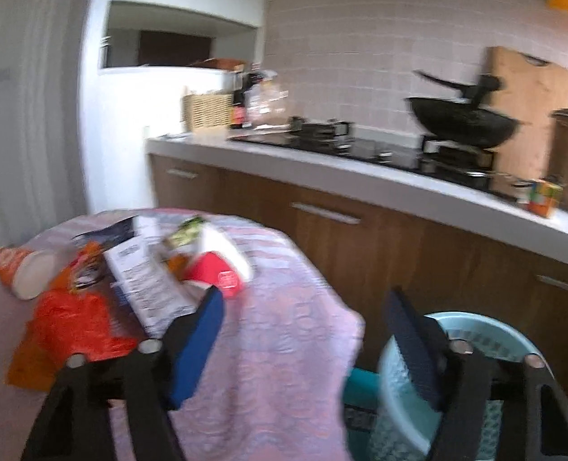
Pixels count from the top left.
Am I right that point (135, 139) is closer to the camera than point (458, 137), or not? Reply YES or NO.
NO

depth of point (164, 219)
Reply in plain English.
The camera is separated from point (164, 219) by 49.0 cm.

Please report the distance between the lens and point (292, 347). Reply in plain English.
From the look of it, point (292, 347) is 26.7 cm from the camera.

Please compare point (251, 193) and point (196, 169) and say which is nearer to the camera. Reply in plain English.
Between point (251, 193) and point (196, 169), the one closer to the camera is point (251, 193).

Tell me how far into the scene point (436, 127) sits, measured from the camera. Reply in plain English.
The range from the camera to point (436, 127) is 52.6 cm.

